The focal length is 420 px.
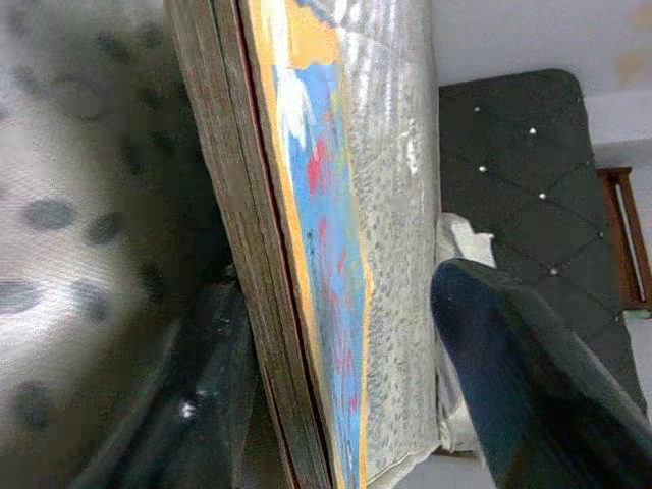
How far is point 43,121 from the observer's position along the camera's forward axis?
2.73 inches

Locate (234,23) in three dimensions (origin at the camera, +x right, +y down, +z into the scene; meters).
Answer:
(-0.014, -0.033, 0.062)

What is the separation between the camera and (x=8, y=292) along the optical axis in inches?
2.49

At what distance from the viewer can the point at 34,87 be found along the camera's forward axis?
0.07m

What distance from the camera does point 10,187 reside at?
0.213 feet

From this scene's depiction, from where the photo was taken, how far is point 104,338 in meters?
0.07

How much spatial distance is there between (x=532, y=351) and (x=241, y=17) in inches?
2.66

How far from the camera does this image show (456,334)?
92 mm

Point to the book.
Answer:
(307,234)

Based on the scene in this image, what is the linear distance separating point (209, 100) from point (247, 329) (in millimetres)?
40

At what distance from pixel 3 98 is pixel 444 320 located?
0.10m

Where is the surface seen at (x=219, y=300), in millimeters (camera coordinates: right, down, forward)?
(-20, 10, 75)

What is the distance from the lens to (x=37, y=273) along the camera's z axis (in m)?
0.07

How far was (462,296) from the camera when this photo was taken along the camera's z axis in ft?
0.29

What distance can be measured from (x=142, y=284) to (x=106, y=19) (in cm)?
5.2
